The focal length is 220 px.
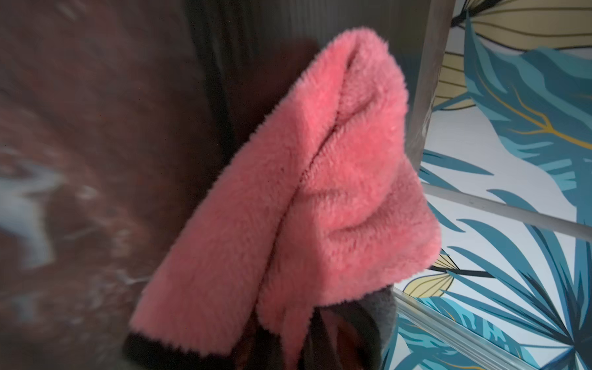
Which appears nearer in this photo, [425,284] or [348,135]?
[348,135]

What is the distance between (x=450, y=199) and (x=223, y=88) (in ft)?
1.451

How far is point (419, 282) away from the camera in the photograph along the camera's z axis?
1.710ft

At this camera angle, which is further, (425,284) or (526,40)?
(425,284)

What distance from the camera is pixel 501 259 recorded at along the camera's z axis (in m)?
0.391

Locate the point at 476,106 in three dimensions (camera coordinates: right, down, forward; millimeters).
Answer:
(253, -103, 315)

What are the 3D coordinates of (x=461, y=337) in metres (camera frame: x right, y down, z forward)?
(0.344, 0.294, 0.478)

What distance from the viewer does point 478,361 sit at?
0.454m

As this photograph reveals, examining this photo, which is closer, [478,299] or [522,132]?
[522,132]

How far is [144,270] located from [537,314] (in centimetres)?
59.2

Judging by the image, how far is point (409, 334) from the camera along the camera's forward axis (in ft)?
1.640

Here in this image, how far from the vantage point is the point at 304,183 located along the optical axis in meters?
0.082

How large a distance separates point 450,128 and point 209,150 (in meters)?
0.388

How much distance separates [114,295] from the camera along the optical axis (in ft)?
0.223

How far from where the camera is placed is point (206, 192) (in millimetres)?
78

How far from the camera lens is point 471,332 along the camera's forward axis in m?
0.475

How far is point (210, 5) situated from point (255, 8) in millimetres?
16

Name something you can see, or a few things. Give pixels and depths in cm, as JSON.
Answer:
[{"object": "soft pink fluffy microfibre cloth", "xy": [304, 190], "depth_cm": 8.2}]
